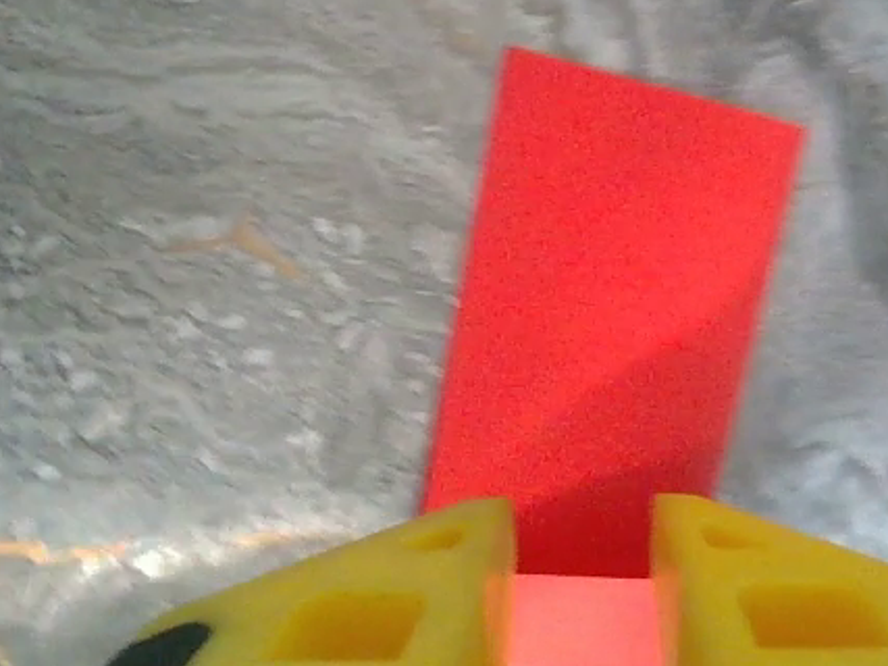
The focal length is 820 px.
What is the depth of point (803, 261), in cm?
23.3
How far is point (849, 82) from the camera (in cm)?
22.6
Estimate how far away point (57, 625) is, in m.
0.117
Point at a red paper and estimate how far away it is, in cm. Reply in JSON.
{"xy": [633, 196], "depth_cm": 17.3}
